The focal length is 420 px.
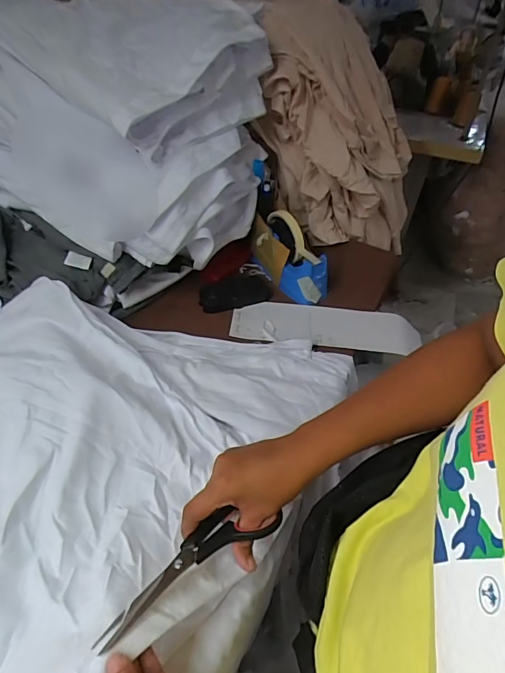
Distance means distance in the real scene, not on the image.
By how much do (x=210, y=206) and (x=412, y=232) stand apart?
4.663 ft

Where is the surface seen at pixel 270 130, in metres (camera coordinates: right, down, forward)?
(0.029, -0.323, 0.655)

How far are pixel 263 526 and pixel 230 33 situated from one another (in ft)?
1.849

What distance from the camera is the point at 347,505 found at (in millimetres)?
361

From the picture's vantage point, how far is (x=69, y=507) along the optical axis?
0.417m

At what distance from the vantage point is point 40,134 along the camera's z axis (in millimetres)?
558

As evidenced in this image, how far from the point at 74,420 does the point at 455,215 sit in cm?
167.1

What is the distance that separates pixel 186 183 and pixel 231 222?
0.134 m

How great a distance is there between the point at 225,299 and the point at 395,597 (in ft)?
1.525

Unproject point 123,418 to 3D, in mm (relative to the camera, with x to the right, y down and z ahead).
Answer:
(-145, 92, 469)

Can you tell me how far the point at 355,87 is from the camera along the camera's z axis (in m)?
0.672

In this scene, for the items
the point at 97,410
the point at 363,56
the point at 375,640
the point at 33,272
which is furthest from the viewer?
the point at 363,56

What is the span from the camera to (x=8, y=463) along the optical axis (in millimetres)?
427

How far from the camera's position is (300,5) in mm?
637

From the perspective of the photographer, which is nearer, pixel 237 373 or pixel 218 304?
pixel 237 373

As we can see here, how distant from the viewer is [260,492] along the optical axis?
14.13 inches

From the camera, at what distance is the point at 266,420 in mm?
509

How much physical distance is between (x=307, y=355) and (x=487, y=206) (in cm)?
140.6

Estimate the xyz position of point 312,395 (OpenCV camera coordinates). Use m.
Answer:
(0.078, 0.077, 0.544)

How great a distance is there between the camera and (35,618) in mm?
354

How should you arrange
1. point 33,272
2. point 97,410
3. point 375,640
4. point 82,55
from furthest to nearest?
point 33,272
point 82,55
point 97,410
point 375,640

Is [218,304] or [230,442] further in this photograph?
[218,304]

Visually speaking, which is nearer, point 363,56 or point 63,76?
point 63,76
